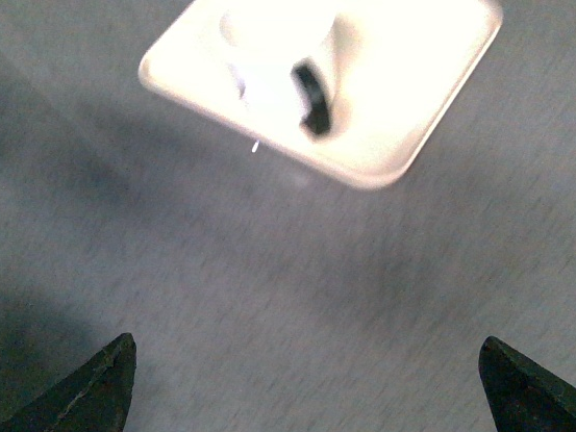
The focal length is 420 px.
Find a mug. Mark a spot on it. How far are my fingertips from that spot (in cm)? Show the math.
Where the fingertips would meet: at (306, 347), depth ~ 10.0 cm
Mug: at (298, 72), depth ~ 30.2 cm
Forward = object depth - fingertip depth = 30.2 - 10.0 = 20.2 cm
Right of the fingertips ~ 1.0 cm
Down from the fingertips ~ -15.6 cm
Distance = sqrt(forward**2 + right**2 + down**2) = sqrt(20.2**2 + 1.0**2 + (-15.6)**2) = 25.5 cm
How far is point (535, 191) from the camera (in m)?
0.308
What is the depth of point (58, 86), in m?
0.456
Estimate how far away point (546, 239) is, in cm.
29.3
